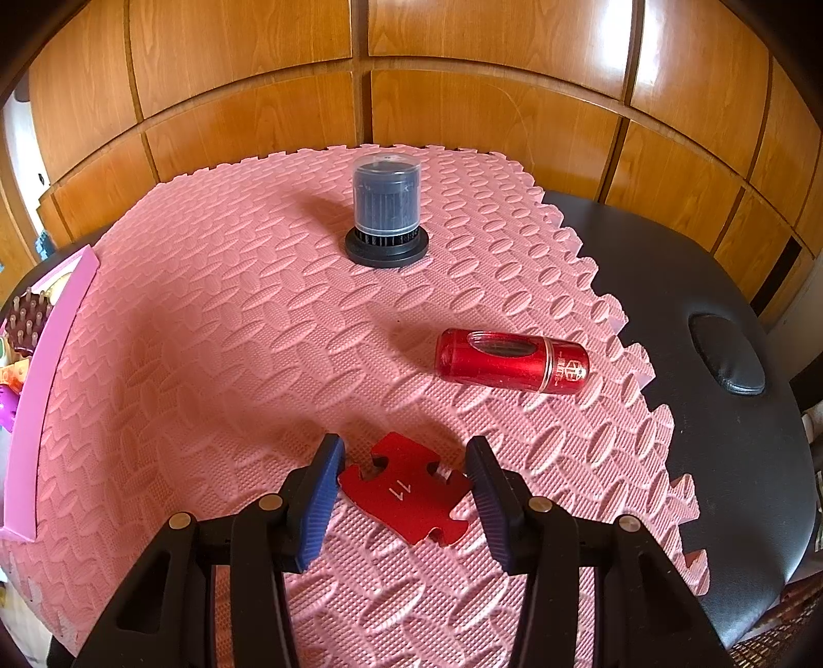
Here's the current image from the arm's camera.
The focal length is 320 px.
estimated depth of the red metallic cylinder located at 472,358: 13 centimeters
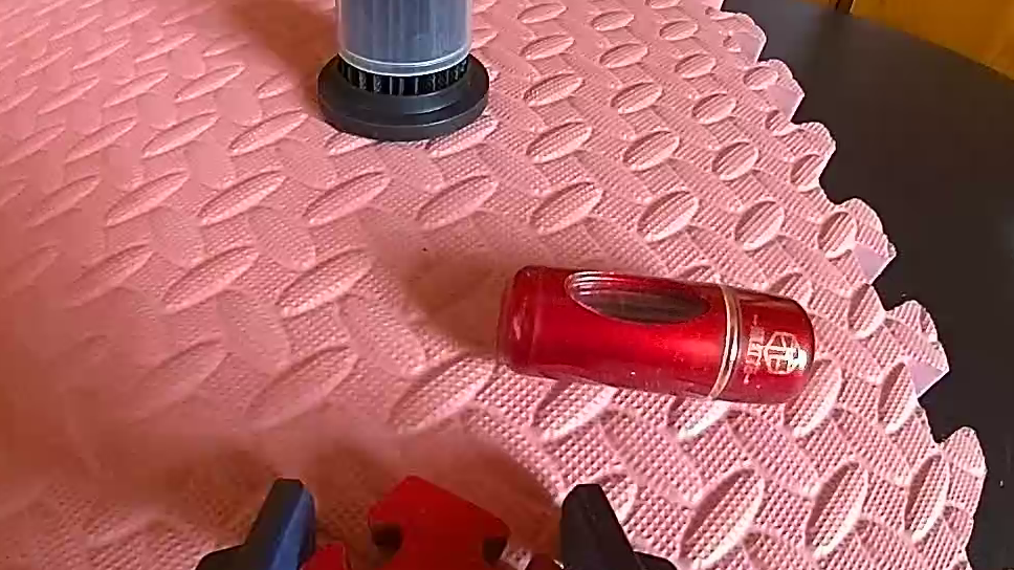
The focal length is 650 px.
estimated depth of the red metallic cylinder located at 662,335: 13 centimeters
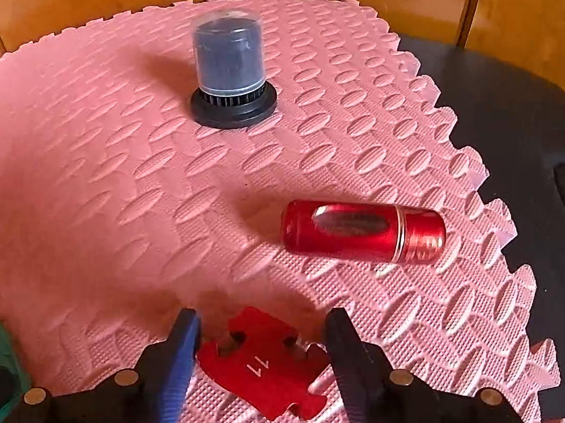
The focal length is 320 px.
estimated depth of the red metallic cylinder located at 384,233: 12 centimeters
